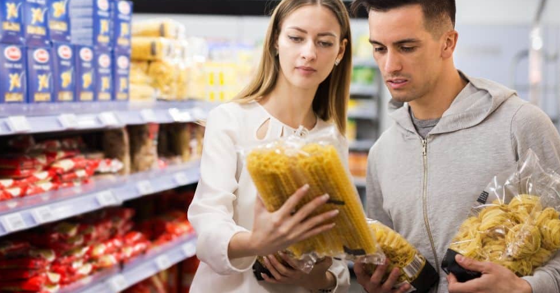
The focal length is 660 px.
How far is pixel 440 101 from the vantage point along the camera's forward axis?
1.81 metres

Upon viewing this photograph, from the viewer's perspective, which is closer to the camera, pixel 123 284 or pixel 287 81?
pixel 287 81

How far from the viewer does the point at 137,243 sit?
3.65 metres

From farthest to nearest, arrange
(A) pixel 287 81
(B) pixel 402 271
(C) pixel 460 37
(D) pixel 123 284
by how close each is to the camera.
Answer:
(C) pixel 460 37 > (D) pixel 123 284 > (A) pixel 287 81 > (B) pixel 402 271

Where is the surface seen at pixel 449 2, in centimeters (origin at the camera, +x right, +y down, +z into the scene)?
(46, -39, 178)

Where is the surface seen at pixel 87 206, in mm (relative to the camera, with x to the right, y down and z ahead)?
(-858, 265, 2988)

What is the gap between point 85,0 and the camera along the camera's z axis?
331cm

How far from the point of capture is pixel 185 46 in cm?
419

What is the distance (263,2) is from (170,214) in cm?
563

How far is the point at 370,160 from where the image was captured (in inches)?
77.2

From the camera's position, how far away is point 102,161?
3366 mm

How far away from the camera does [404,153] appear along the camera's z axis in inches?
72.0

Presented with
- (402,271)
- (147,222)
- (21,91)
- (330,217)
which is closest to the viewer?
(330,217)

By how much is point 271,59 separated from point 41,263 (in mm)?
1582

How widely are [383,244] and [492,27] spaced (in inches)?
320

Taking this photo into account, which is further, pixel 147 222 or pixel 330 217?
pixel 147 222

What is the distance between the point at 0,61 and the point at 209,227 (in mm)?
1480

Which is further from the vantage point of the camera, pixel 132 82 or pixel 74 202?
pixel 132 82

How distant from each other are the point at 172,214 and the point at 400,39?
9.37ft

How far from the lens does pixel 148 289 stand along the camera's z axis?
12.9 feet

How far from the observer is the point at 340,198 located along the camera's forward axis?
1338mm

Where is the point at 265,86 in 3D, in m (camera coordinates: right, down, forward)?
(-0.04, -0.18, 2.02)

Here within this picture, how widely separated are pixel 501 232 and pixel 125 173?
2.49 meters
